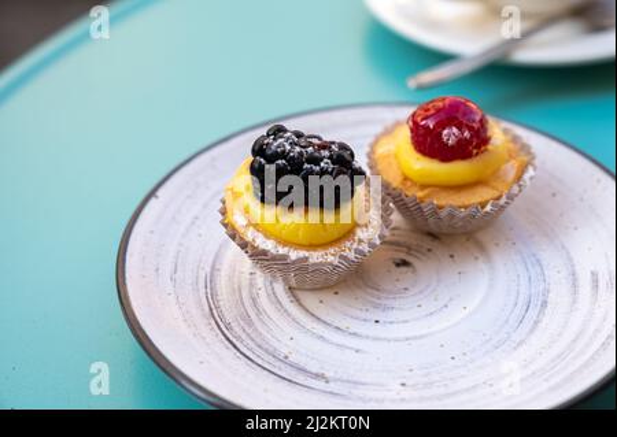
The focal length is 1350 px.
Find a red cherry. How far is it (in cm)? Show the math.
Location: (449, 129)
Opposite edges: (409, 126), (487, 132)
Apparent size = sqrt((487 - 409)**2 + (132 - 126)**2) = 78 px
Physical size ~ 2.3 cm
Depth = focal length * physical size / apparent size = 1350 * 2.3 / 78 = 39.8 cm
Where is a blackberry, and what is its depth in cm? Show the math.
Location: (303, 165)
Opposite edges: (251, 152), (365, 174)
Apparent size = sqrt((365 - 251)**2 + (174 - 152)**2) = 116 px
Physical size ~ 3.1 cm
Depth = focal length * physical size / apparent size = 1350 * 3.1 / 116 = 36.1 cm
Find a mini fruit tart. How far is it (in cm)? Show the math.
Location: (303, 208)
Opposite edges: (240, 166), (370, 251)
Apparent size = sqrt((370 - 240)**2 + (251 - 166)**2) = 155 px
Physical size ~ 4.3 cm
Depth = focal length * physical size / apparent size = 1350 * 4.3 / 155 = 37.5 cm
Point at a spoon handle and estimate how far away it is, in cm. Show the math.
Location: (475, 59)
Opposite edges: (409, 86), (564, 14)
Apparent size = sqrt((564 - 409)**2 + (86 - 14)**2) = 171 px
Physical size ~ 6.0 cm
Depth = focal length * physical size / apparent size = 1350 * 6.0 / 171 = 47.4 cm
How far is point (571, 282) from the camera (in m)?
0.38
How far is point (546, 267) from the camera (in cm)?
38.5
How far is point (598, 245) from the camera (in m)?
0.39
